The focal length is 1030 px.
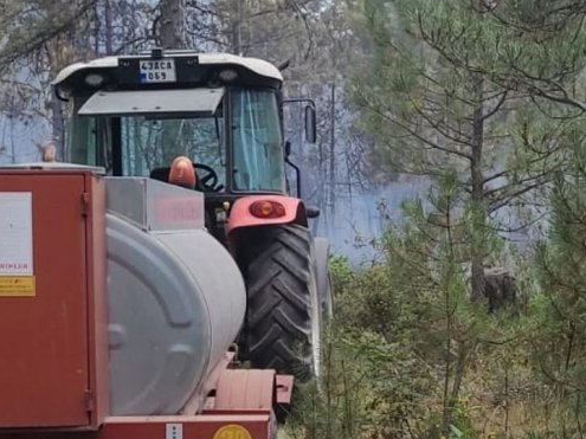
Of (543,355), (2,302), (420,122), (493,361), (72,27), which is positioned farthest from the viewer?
(72,27)

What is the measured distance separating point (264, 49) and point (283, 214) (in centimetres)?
2205

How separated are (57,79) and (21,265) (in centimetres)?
329

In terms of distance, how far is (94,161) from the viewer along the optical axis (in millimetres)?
6848

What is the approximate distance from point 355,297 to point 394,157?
79.6 inches

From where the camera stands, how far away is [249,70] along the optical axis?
251 inches

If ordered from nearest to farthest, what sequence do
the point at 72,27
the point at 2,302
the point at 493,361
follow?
the point at 2,302
the point at 493,361
the point at 72,27

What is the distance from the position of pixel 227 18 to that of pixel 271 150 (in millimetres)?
14245

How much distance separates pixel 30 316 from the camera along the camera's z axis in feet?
11.8

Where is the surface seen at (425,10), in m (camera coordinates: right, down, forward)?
(0.79, -1.25, 6.14)

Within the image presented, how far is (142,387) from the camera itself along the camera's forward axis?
3.82 metres

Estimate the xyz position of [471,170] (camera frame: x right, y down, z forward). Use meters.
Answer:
(1.93, -0.53, 11.06)

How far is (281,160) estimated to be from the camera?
268 inches

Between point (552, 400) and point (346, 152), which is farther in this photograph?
point (346, 152)

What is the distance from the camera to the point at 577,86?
6804mm

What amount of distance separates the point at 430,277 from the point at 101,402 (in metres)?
2.14

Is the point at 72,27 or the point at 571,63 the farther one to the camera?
the point at 72,27

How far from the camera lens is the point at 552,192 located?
4.93m

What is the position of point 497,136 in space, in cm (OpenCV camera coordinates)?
(223, -90, 1114)

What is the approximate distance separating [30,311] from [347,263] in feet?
38.7

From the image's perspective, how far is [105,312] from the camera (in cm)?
373

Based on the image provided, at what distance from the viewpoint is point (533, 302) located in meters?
5.44
